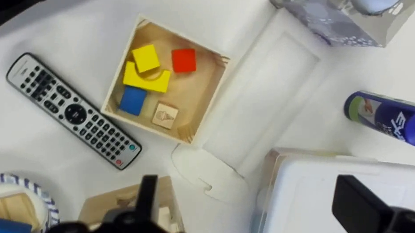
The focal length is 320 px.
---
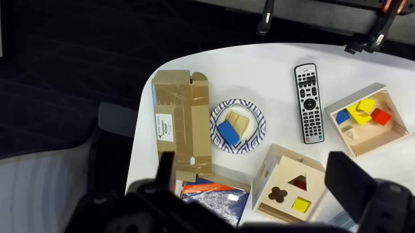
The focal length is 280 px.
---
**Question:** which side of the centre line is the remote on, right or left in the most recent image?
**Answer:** Right

